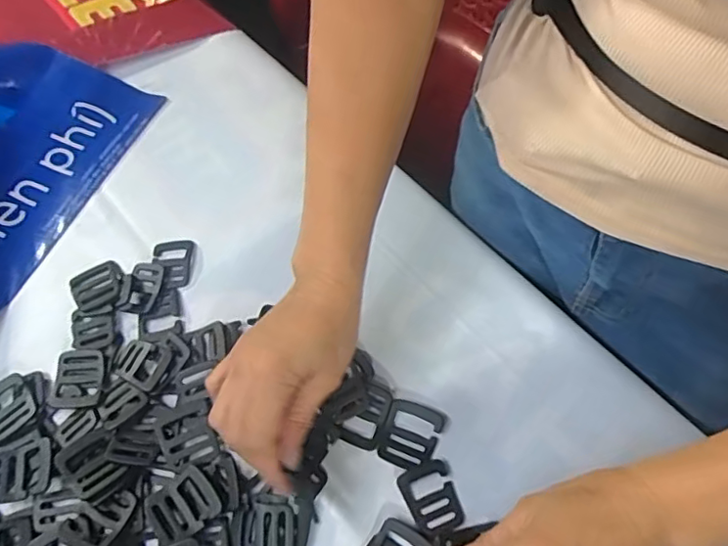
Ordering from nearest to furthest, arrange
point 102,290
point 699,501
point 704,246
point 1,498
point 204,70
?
point 699,501 → point 704,246 → point 1,498 → point 102,290 → point 204,70

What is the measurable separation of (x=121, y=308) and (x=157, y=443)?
10.9 cm

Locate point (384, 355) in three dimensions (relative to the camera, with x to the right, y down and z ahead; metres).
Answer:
(0.015, 0.061, 0.423)

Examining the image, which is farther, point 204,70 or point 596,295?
point 204,70

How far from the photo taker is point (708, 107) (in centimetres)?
26.5

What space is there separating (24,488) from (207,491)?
12.2cm

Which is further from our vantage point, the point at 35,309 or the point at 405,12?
the point at 35,309

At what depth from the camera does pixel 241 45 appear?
0.593 meters

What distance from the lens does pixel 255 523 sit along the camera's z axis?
14.46 inches

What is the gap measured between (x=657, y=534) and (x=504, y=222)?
246 millimetres

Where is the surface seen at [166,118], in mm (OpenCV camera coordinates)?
(-189, -148, 556)

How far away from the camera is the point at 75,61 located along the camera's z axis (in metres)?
0.577

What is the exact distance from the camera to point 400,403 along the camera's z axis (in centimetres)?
40.3

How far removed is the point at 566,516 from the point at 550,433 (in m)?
0.110

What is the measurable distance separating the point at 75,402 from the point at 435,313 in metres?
0.270

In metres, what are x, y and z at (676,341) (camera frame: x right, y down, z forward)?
(0.212, 0.046, 0.385)

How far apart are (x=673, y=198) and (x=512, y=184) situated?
0.133 m

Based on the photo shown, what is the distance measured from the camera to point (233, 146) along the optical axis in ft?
1.759

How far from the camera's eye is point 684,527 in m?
0.275

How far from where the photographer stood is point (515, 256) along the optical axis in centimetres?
47.9

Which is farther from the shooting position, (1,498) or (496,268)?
(496,268)

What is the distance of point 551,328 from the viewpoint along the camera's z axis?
16.92 inches

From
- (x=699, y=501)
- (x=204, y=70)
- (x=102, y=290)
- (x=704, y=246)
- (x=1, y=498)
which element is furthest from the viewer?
(x=204, y=70)
